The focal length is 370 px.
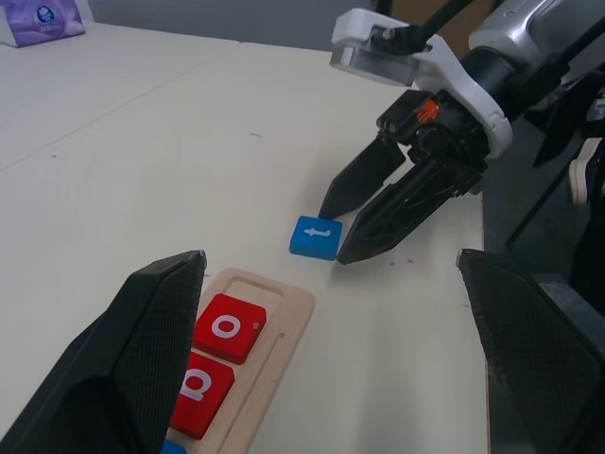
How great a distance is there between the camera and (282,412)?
0.591ft

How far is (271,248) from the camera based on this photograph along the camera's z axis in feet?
0.863

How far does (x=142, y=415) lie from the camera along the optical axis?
2.53 inches

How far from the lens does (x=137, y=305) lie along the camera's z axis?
6.7cm

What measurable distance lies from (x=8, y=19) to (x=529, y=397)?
2.894 feet

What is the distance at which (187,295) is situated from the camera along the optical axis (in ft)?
0.294

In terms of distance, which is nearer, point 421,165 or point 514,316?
point 514,316

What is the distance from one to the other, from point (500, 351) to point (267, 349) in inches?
4.91

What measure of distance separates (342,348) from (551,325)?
0.485 ft

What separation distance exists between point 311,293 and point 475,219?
0.491 ft

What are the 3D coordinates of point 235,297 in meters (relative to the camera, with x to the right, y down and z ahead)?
(-0.040, 0.040, 0.214)

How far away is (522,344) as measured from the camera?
2.97 inches

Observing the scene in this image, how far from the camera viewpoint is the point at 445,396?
0.183m

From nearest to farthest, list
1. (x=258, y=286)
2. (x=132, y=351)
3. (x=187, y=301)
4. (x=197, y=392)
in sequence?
(x=132, y=351)
(x=187, y=301)
(x=197, y=392)
(x=258, y=286)

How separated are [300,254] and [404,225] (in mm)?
78

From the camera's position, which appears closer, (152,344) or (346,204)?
(152,344)

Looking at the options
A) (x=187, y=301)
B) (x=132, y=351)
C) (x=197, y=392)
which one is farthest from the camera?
(x=197, y=392)

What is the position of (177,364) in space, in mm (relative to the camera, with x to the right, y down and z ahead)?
(-28, 30, 81)

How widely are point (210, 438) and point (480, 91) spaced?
0.677 feet

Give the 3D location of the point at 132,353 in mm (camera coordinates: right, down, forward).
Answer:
(-29, 21, 62)

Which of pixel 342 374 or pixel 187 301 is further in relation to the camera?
pixel 342 374

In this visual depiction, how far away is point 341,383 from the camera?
189 mm

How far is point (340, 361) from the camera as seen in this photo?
0.198 meters
